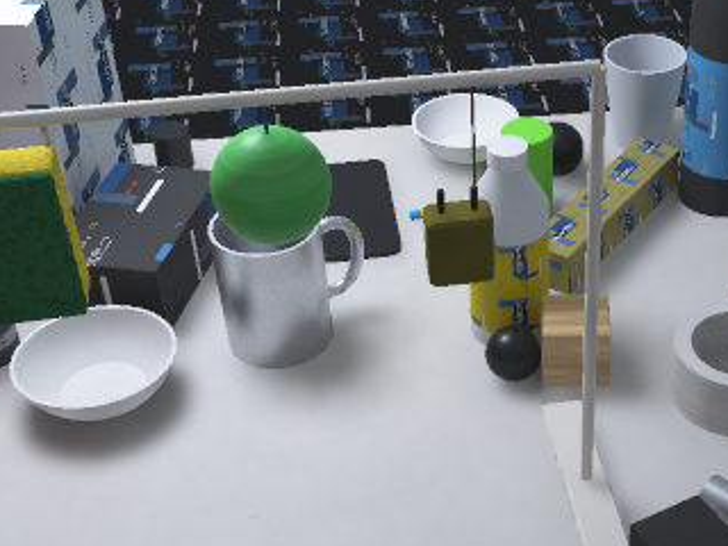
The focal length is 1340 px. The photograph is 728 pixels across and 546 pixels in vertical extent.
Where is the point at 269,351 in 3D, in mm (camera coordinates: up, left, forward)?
(-60, 70, 1035)

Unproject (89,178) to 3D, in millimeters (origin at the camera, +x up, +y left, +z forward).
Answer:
(77, 224, 1165)

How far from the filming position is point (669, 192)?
120.1cm

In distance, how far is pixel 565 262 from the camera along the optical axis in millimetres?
1073

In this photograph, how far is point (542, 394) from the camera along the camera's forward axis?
3.264 ft

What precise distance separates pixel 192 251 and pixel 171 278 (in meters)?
0.043

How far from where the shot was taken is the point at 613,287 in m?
1.094

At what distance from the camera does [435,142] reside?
123.5cm

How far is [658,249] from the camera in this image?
1.133 metres

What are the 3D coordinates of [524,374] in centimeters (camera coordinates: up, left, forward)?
(-7.5, -11.9, 99.0)

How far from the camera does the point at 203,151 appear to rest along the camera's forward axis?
51.78 inches

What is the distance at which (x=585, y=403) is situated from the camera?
86.1 cm

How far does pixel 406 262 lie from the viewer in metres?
1.145
